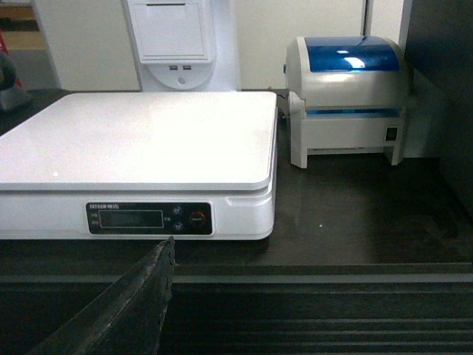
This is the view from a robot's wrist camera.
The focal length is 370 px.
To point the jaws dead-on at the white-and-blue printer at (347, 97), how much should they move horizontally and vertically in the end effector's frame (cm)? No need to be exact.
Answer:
7 centimeters right, 10 centimeters down
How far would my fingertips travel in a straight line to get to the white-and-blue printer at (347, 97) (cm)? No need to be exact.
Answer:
43 centimeters
